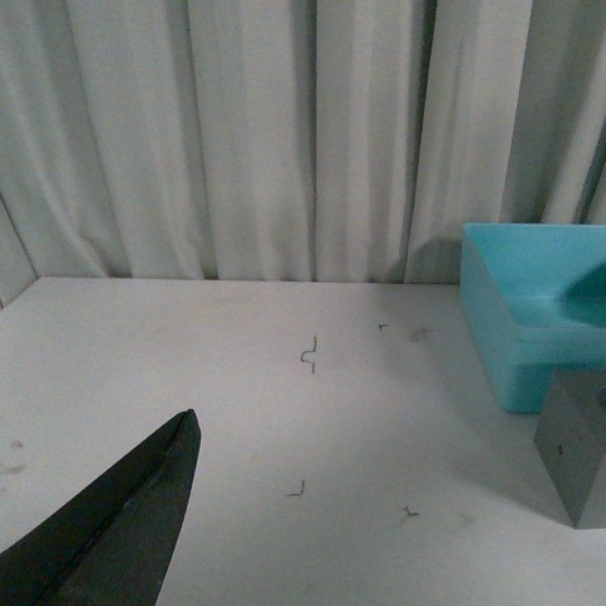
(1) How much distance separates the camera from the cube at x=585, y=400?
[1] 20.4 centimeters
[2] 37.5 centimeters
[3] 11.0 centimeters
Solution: 2
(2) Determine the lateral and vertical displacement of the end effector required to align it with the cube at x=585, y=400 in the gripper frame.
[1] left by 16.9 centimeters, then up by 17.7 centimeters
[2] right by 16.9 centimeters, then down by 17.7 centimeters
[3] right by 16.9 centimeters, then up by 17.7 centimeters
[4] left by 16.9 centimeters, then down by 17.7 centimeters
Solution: 2
